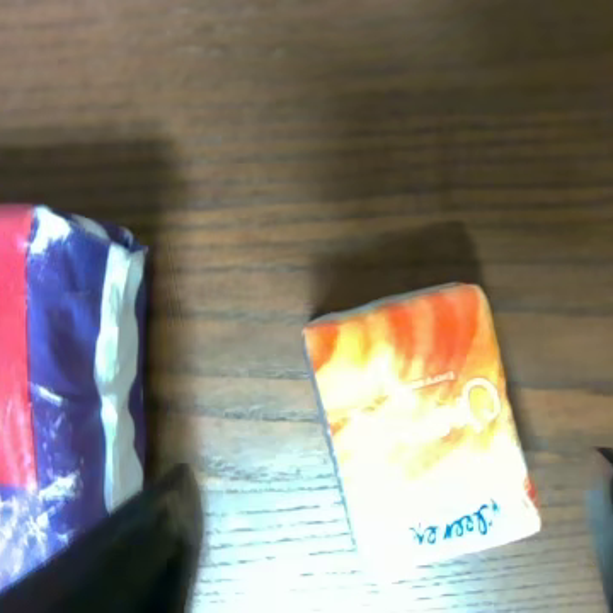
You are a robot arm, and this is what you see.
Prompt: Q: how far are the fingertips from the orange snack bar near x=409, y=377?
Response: approx 49 millimeters

